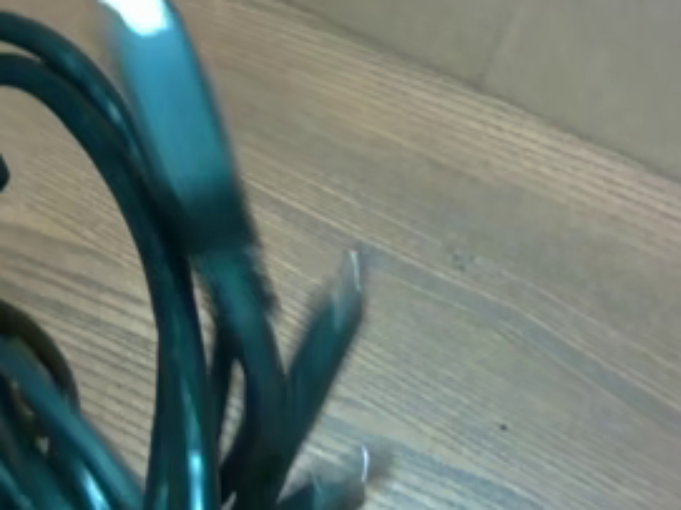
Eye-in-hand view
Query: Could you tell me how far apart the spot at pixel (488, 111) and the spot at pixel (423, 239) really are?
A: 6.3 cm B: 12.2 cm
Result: B
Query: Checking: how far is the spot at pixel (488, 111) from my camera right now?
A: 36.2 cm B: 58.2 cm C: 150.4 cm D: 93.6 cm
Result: B
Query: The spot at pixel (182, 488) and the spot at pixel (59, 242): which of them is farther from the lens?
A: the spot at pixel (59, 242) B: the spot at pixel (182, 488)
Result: A
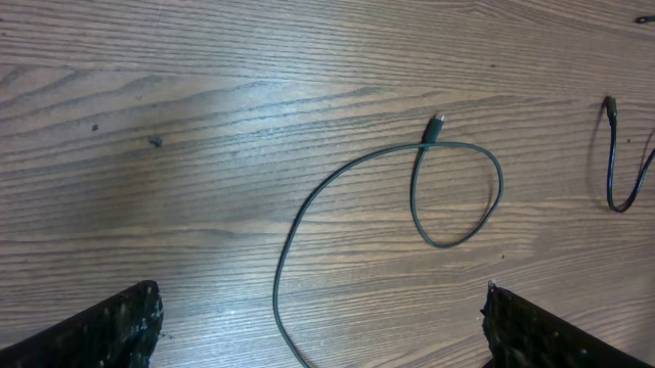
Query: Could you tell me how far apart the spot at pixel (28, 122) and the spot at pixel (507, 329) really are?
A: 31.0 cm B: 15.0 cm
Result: A
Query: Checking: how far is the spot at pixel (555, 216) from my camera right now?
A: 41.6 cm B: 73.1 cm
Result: A
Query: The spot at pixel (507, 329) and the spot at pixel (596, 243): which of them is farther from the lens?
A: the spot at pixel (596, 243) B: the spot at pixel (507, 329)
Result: A
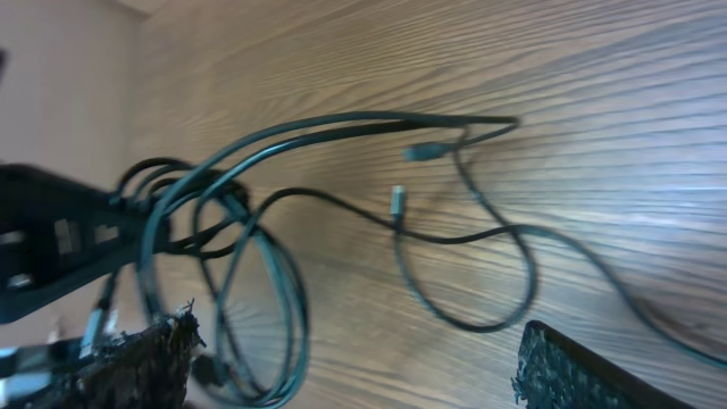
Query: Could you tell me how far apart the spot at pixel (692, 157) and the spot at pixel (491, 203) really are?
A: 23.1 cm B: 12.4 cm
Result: B
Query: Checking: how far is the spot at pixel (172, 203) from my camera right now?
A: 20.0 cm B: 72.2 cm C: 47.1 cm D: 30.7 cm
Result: A
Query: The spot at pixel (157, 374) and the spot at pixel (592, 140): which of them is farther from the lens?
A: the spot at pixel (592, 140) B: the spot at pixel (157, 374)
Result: A
